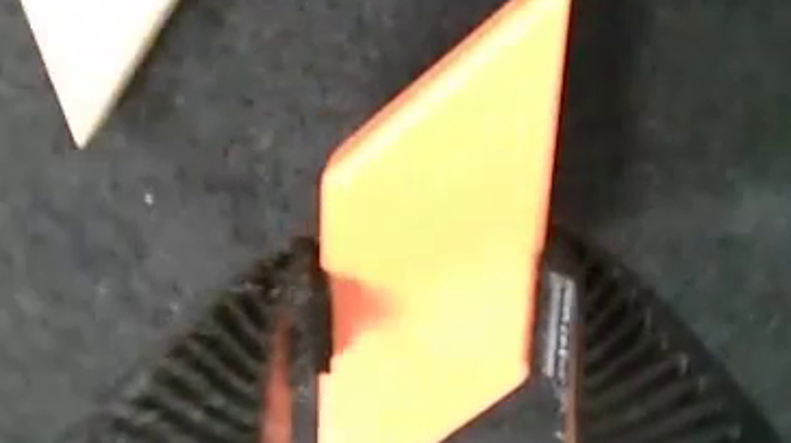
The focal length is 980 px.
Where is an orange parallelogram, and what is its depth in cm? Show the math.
Pixel: (450, 194)
Opposite edges: (321, 228), (541, 252)
Size in the image = sqrt((541 - 321)**2 + (252 - 228)**2) = 221 px
Physical size ~ 2.8 cm
Depth = focal length * physical size / size in the image = 980 * 2.8 / 221 = 12.4 cm
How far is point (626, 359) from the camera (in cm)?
10.6
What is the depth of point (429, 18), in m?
0.124
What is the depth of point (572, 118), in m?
0.129
